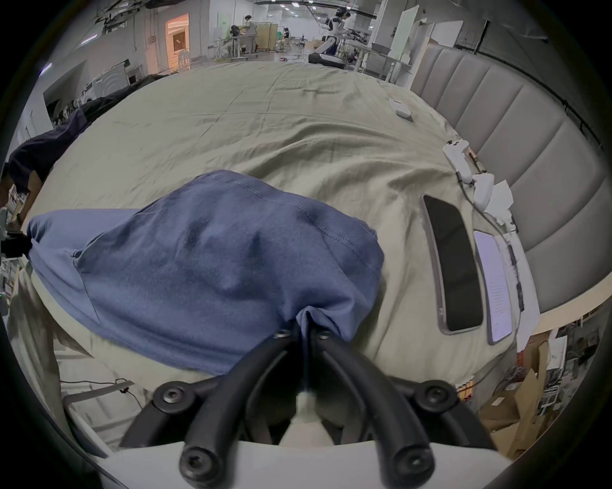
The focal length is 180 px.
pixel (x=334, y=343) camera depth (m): 0.08
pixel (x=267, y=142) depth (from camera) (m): 0.20
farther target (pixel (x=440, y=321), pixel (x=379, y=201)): pixel (x=379, y=201)
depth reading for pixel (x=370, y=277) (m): 0.12
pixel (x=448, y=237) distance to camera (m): 0.17
